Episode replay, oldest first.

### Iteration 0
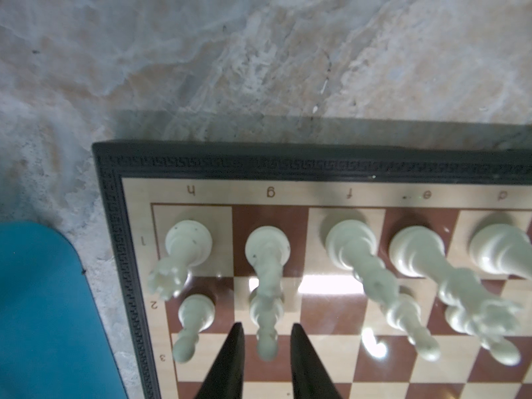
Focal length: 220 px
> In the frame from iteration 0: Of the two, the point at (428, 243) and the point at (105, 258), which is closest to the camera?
The point at (428, 243).
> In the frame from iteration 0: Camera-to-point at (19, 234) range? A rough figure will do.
Roughly 10 cm.

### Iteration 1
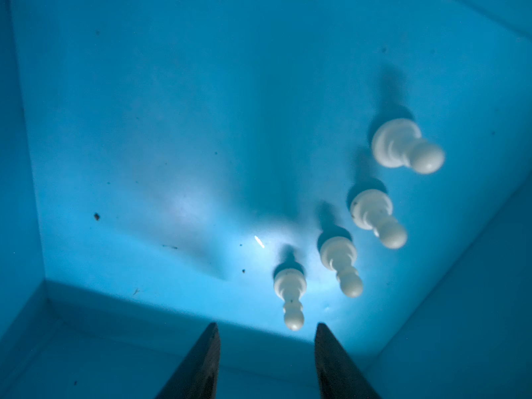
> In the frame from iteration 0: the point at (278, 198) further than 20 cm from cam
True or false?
False.
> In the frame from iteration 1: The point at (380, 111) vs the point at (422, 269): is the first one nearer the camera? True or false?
True.
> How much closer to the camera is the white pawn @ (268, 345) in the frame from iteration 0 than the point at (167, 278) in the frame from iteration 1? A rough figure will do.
3 cm.
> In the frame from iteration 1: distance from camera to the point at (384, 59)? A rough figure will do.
Roughly 7 cm.
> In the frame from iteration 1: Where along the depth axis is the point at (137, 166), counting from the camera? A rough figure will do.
Roughly 9 cm.
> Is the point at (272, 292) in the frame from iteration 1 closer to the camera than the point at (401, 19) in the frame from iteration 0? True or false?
False.
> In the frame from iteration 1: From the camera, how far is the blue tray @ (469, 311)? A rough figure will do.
Roughly 9 cm.
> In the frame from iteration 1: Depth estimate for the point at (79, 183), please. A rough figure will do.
Roughly 9 cm.
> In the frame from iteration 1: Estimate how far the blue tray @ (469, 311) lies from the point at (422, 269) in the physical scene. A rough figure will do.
Roughly 2 cm.
